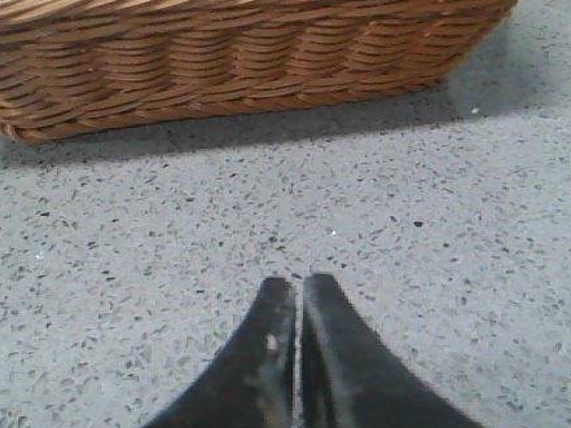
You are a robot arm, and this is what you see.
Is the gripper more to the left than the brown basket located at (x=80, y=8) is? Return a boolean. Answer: false
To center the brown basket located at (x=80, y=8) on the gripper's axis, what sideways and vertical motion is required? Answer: left 0.056 metres, up 0.052 metres
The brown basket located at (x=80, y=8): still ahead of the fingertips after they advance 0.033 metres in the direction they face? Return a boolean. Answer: true
